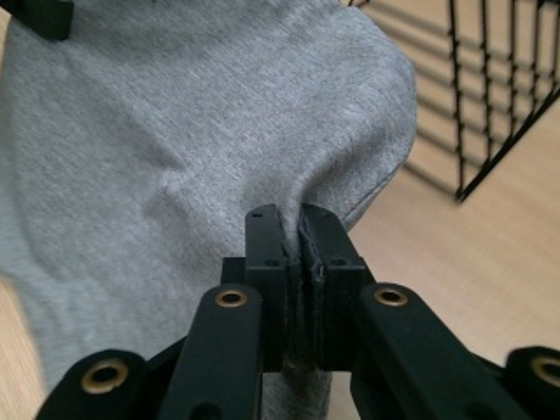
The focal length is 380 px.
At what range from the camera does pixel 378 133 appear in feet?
0.436

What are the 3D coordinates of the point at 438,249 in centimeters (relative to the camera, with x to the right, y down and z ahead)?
(8.9, 2.2, 22.1)

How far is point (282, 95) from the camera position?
0.556ft

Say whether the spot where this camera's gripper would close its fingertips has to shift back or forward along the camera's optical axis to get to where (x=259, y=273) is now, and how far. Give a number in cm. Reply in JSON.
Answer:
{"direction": "back", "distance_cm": 3.6}

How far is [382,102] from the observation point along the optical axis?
0.138 m

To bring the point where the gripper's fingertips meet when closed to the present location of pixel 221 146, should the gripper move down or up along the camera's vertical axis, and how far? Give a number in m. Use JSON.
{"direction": "up", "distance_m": 0.035}

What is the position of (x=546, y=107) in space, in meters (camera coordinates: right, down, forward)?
(0.201, -0.077, 0.298)

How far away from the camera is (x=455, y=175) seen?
10.00 inches

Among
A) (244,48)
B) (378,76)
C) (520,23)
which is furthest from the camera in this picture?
(520,23)

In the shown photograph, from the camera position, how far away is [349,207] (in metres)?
0.131

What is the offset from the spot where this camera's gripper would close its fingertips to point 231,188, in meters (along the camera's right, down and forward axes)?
(-0.022, -0.015, 0.042)

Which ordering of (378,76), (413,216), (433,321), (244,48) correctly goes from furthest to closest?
(413,216) → (244,48) → (378,76) → (433,321)

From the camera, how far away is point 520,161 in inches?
10.42

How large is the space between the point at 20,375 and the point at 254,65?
18.6 centimetres

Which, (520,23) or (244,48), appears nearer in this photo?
(244,48)

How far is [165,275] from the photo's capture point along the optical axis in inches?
6.69

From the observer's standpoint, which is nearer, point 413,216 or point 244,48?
point 244,48

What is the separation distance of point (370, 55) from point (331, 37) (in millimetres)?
21

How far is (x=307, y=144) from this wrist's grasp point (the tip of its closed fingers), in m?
0.035

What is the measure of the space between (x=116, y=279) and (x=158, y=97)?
9.0cm

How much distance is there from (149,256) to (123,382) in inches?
5.08

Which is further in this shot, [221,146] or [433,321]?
[221,146]

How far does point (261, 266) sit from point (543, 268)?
0.202 meters

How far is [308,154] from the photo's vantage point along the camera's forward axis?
0.124 meters

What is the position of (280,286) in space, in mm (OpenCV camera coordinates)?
(0, 16, 78)

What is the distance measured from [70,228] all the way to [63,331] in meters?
0.050

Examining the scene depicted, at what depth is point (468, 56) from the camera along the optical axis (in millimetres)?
338
